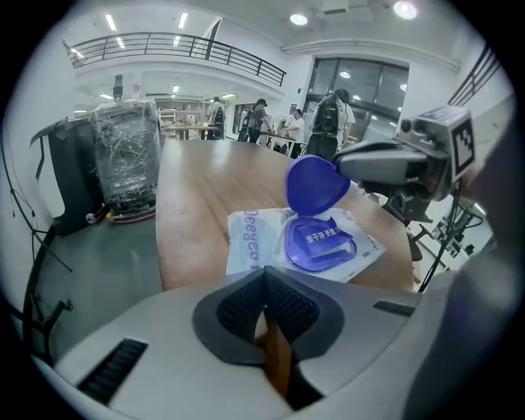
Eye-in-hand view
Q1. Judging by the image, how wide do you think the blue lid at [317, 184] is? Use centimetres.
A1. My estimate is 7.3 centimetres.

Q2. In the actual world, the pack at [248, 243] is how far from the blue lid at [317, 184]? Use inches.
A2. 4.1 inches

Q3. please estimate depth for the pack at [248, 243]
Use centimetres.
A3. Depth: 12.3 centimetres.

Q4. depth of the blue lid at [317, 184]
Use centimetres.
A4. Approximately 14.1 centimetres.

